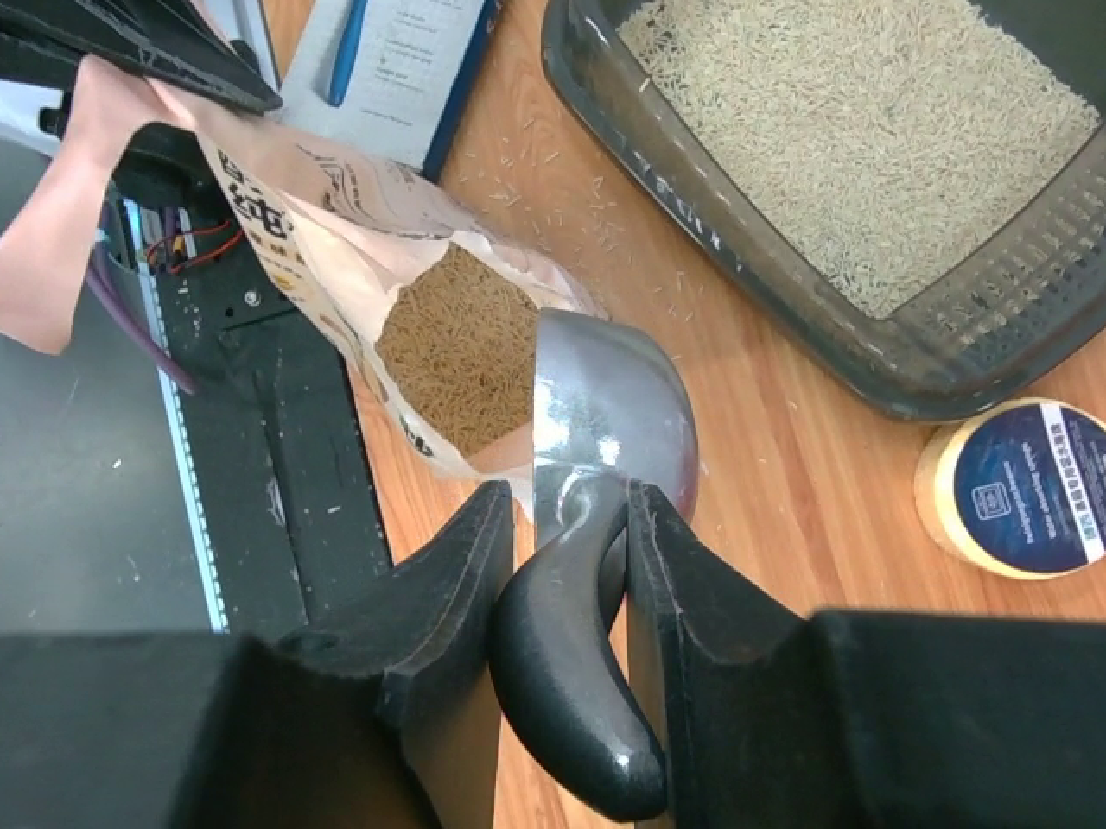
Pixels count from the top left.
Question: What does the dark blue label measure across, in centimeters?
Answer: Approx. 9.4 centimetres.

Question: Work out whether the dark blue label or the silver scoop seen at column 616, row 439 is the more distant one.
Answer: The dark blue label.

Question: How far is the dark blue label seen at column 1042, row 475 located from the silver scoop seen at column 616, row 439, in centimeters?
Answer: Approx. 35.6 centimetres.

